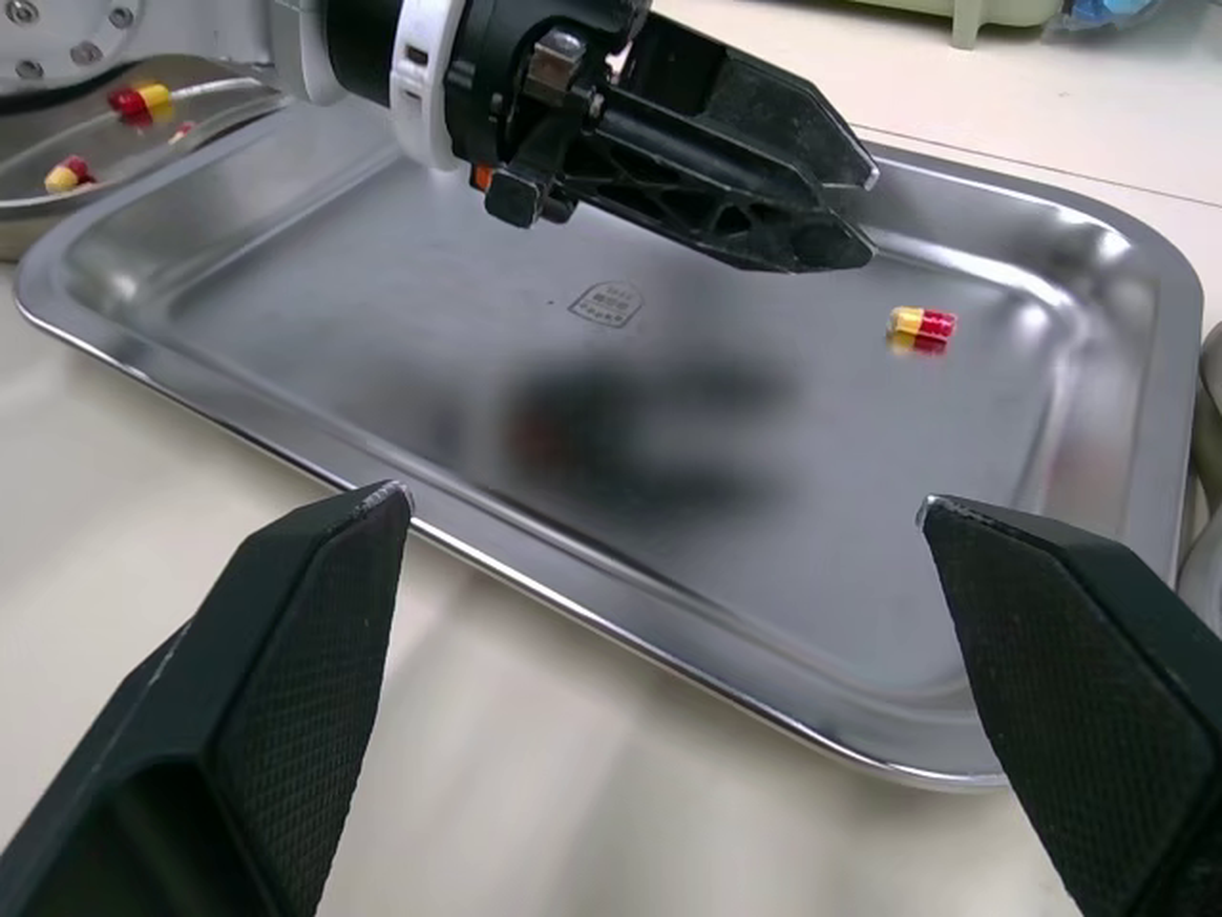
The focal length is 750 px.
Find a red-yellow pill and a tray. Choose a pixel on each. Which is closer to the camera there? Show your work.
Red-yellow pill: pixel (923, 323), depth ≈ 22.5 cm
Tray: pixel (694, 449), depth ≈ 19.6 cm
Compare the depths: 19.6 < 22.5
Answer: tray
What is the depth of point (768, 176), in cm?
16.2
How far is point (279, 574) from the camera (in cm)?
7.0
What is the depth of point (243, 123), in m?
0.27
